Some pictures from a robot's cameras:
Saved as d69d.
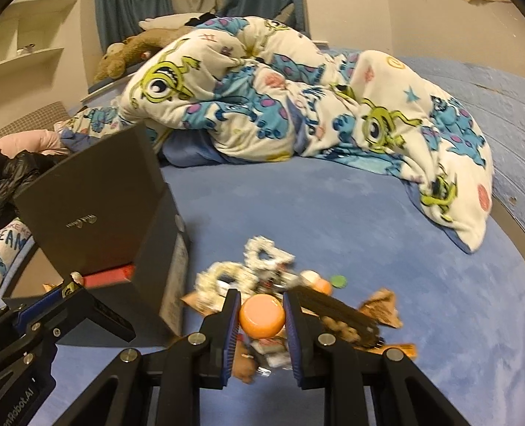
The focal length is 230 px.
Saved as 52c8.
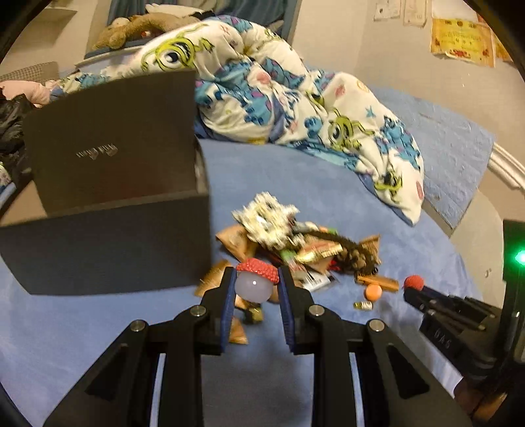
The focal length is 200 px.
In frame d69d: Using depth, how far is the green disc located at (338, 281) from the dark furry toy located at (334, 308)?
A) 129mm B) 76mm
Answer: B)
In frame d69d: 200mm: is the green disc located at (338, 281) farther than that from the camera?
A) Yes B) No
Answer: A)
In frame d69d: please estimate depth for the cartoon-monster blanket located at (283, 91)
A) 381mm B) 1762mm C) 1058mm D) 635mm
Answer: D)
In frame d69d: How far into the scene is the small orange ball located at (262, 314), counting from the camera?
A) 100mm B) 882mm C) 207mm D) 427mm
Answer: A)
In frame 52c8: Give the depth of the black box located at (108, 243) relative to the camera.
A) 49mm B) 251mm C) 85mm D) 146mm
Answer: D)
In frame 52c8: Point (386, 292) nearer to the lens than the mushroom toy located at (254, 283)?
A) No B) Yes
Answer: A)
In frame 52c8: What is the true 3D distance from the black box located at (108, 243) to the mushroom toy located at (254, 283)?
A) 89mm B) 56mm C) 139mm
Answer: C)
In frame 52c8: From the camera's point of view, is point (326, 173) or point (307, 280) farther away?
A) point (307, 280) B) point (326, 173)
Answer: B)
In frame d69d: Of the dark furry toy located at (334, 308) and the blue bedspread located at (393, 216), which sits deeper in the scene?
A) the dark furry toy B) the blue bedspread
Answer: B)
